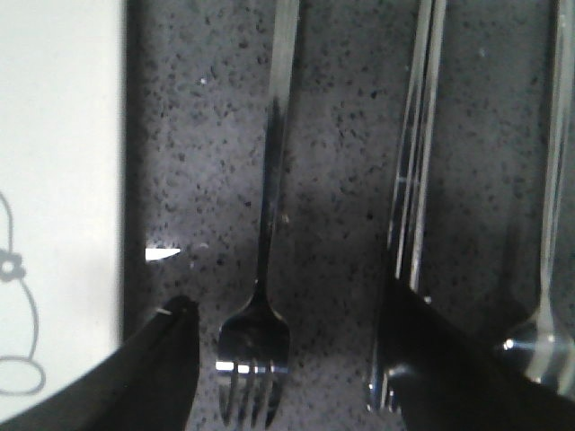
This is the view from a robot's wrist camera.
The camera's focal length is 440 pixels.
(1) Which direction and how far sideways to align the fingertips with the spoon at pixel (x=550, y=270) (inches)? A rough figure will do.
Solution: About 4in to the right.
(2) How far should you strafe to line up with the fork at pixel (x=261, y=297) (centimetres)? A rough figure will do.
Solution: About 1cm to the left, I think.
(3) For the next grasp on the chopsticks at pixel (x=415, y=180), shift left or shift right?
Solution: Right!
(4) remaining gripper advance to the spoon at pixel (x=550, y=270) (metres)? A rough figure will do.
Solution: About 0.04m along the axis.
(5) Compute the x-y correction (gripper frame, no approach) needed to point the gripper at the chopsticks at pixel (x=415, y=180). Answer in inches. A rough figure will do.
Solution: Move the gripper 2in to the right and 1in up.
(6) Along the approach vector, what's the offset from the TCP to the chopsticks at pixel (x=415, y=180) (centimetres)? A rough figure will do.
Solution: It's 5cm.
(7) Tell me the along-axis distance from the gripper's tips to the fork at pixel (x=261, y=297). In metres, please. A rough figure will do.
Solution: About 0.04m, forward only.
